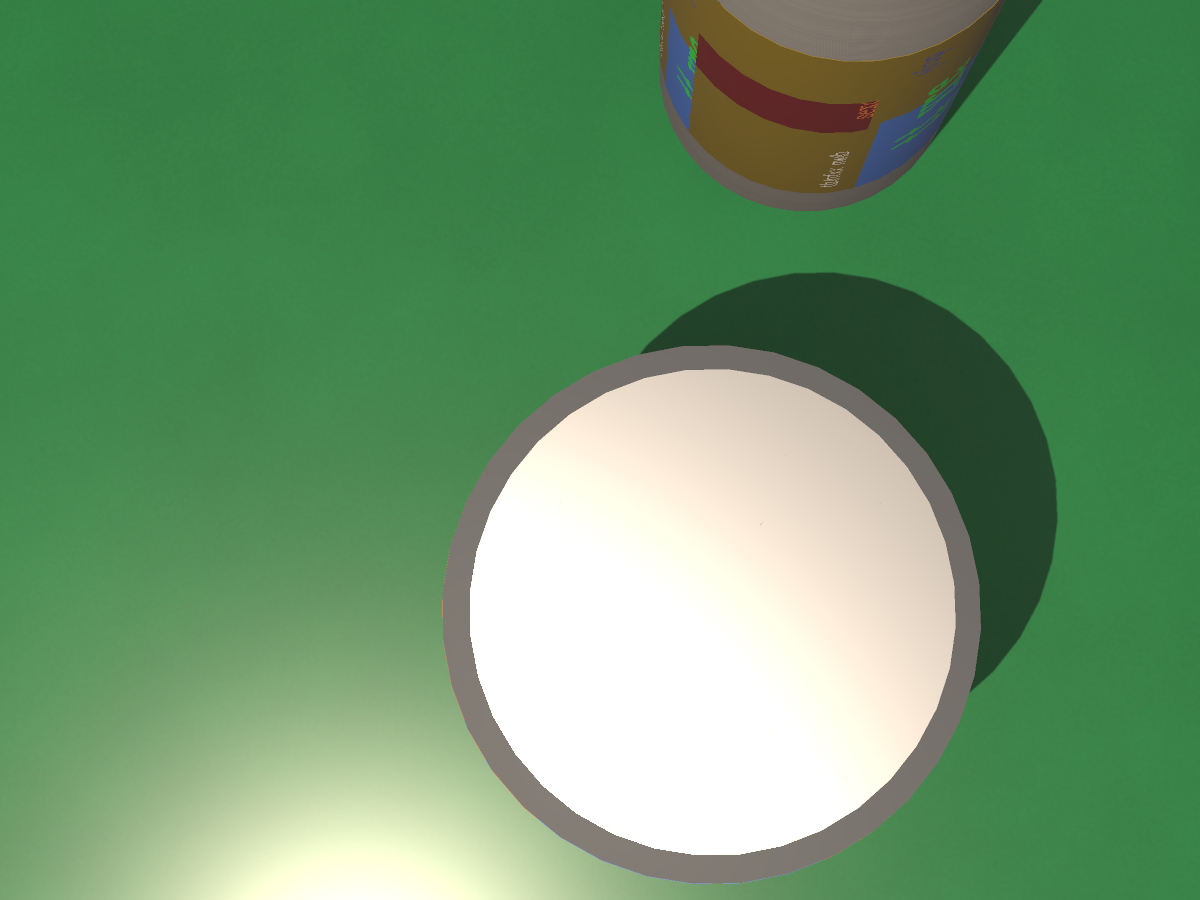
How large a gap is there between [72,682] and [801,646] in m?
0.166

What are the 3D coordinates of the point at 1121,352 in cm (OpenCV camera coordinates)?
(9.6, -1.8, 43.5)

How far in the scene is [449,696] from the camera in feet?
1.405

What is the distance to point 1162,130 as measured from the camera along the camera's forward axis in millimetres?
440

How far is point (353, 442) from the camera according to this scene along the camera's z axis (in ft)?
1.424

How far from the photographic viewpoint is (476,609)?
320 millimetres

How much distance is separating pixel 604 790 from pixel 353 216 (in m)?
0.159

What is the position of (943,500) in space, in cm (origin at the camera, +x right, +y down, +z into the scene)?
(4.7, 0.7, 32.4)

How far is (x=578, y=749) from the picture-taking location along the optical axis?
0.318m

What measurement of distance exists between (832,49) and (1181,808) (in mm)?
166

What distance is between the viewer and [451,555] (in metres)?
0.325

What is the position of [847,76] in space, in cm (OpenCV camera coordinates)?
(3.7, -5.5, 35.0)

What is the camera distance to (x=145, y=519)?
1.420 ft

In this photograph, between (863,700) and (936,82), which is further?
(936,82)

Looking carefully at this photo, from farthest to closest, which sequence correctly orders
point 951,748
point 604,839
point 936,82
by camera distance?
point 951,748, point 936,82, point 604,839

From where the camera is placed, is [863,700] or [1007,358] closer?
[863,700]

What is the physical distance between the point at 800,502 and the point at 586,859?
12.6 centimetres

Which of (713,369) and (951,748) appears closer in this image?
(713,369)

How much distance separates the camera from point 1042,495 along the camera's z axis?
43.2cm

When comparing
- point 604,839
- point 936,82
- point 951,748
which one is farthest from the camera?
point 951,748

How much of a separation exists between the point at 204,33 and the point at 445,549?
10.8 cm

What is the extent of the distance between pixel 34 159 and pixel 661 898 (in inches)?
7.06

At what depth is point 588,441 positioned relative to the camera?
0.323m
